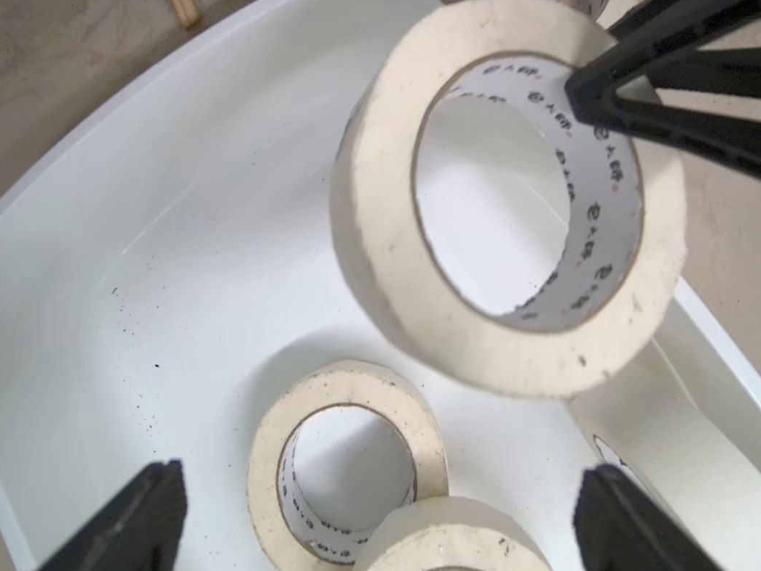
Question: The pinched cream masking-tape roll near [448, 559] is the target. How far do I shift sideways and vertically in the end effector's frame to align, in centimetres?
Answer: 2.9 cm to the right and 15.7 cm down

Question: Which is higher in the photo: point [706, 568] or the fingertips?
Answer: the fingertips

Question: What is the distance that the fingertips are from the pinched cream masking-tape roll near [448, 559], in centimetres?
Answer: 17.7 cm

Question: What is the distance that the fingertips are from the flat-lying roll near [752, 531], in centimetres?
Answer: 20.0 cm

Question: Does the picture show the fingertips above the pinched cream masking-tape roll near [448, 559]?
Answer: yes

